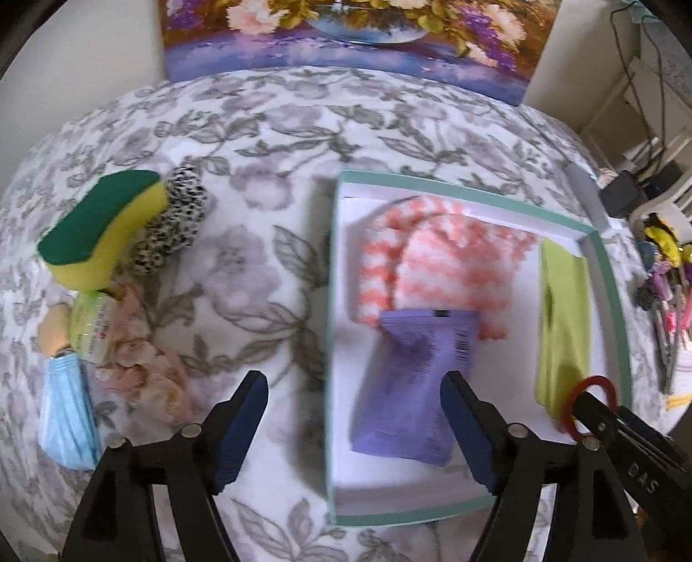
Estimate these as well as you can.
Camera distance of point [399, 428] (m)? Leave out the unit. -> 0.139
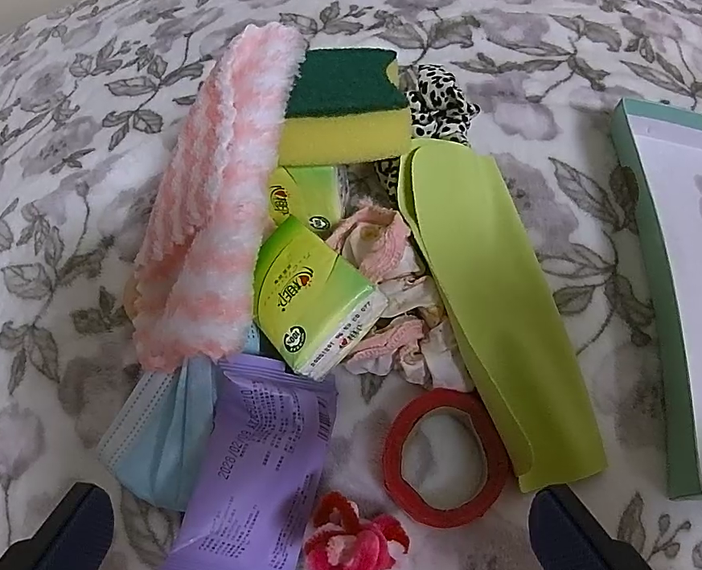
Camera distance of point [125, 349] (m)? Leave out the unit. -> 0.242
